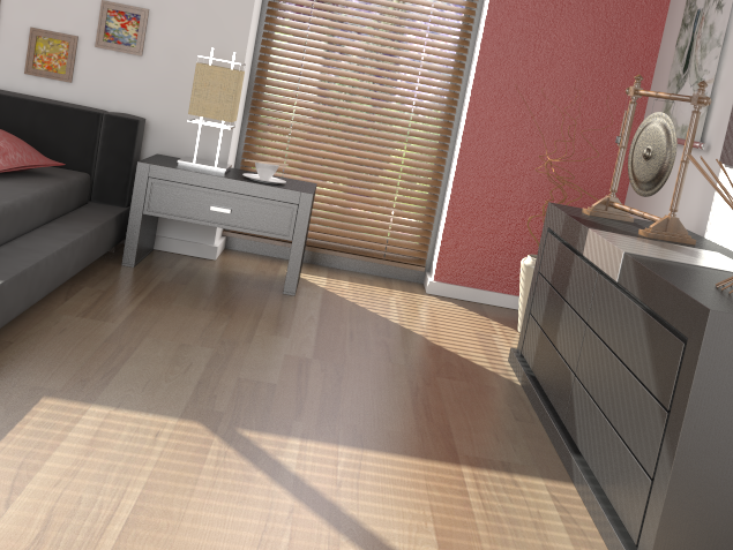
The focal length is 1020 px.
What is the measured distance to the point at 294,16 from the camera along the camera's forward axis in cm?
465

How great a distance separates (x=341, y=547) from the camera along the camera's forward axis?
206cm

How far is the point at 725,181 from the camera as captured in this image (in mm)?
3480

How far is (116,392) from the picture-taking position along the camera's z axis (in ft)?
8.85

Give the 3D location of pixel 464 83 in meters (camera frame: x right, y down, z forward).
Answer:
(0.46, -0.90, 4.75)

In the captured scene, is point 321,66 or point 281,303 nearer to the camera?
point 281,303

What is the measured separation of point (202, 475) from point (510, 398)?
1.31 meters

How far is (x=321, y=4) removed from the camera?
4.65m

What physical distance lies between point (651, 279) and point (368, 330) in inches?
64.2

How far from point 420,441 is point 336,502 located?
1.73 feet

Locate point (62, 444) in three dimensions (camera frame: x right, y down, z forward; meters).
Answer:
(-0.67, 0.37, 2.31)

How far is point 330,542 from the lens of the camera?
6.81ft

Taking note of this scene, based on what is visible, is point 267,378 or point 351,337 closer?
point 267,378

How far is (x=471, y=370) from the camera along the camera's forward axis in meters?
3.54

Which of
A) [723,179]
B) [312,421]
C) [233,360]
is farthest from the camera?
[723,179]

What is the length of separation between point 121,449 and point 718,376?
131 centimetres

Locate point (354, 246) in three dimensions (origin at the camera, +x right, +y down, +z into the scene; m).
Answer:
(-0.05, -0.14, 4.85)

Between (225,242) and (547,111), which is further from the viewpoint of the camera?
(225,242)

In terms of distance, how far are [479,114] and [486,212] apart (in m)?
0.45

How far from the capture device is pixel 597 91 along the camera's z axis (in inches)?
179

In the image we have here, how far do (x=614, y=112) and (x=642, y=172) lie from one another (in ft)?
4.53

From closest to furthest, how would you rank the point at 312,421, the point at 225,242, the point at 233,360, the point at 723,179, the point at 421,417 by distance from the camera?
the point at 312,421
the point at 421,417
the point at 233,360
the point at 723,179
the point at 225,242

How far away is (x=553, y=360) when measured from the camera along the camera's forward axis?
316cm
